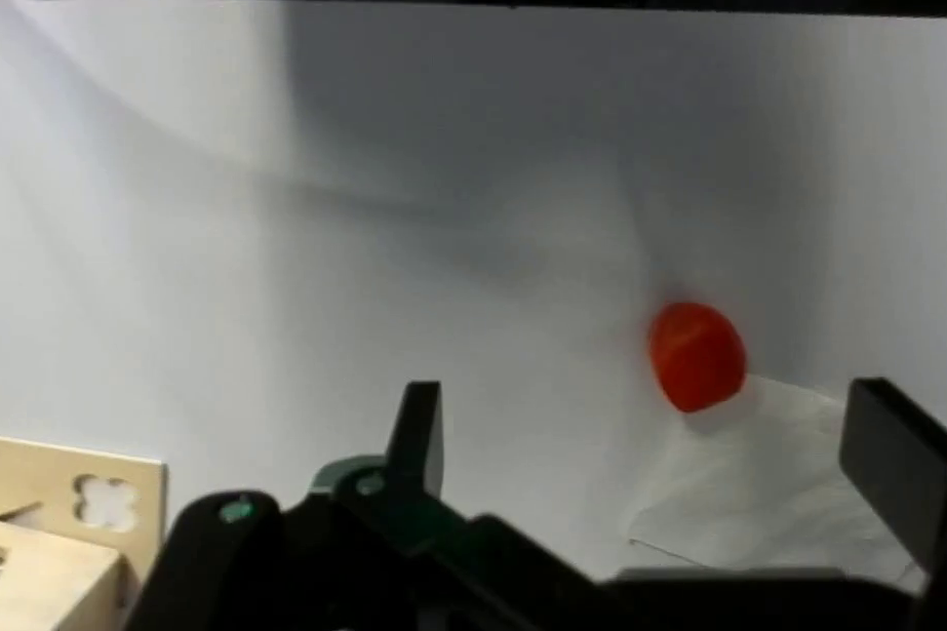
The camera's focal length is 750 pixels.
Question: Looking at the picture, what's the actual width of the red toy (meters)? No need to be exact. Just the number.
Answer: 0.05

